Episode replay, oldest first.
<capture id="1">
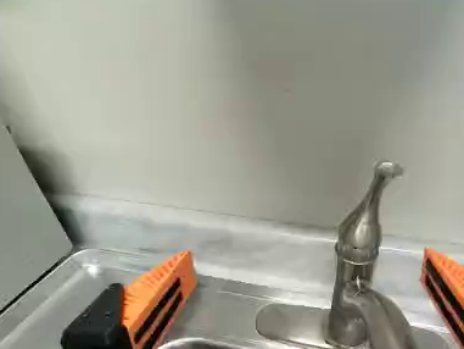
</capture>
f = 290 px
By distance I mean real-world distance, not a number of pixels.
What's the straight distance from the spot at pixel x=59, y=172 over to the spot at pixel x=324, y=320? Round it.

The distance from the spot at pixel x=59, y=172 to the spot at pixel x=324, y=320 is 52 centimeters.

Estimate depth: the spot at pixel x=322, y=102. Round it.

The image puts the spot at pixel x=322, y=102 at a depth of 34 centimeters.

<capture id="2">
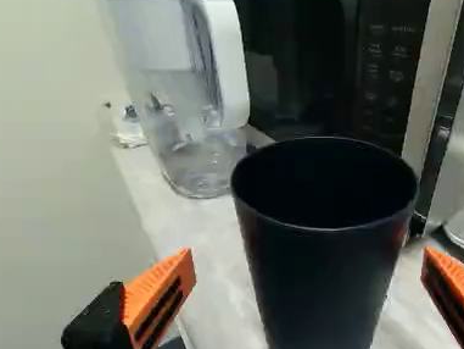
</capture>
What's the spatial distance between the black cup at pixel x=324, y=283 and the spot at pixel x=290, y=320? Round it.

Taking depth into account, the black cup at pixel x=324, y=283 and the spot at pixel x=290, y=320 are 4 centimeters apart.

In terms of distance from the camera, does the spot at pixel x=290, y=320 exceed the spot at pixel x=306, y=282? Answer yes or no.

Yes

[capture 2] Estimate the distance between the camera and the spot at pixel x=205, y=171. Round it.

From where the picture was taken, the spot at pixel x=205, y=171 is about 41 centimeters away.

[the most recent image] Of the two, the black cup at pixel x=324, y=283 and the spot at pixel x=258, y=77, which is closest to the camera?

Comparing the black cup at pixel x=324, y=283 and the spot at pixel x=258, y=77, the smaller distance from the camera belongs to the black cup at pixel x=324, y=283.

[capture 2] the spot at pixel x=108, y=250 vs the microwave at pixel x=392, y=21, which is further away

Between the spot at pixel x=108, y=250 and the microwave at pixel x=392, y=21, the greater distance from the camera belongs to the spot at pixel x=108, y=250.

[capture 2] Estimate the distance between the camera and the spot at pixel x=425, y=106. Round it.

The depth of the spot at pixel x=425, y=106 is 19 centimeters.

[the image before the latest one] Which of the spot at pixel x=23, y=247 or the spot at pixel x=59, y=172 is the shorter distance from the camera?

In the depth comparison of the spot at pixel x=23, y=247 and the spot at pixel x=59, y=172, the closer one is the spot at pixel x=23, y=247.

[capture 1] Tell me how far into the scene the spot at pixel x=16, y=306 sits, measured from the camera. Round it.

The depth of the spot at pixel x=16, y=306 is 50 centimeters.

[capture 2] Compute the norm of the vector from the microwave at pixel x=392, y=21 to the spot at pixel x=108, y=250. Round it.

distance from the microwave at pixel x=392, y=21 to the spot at pixel x=108, y=250 is roughly 88 centimeters

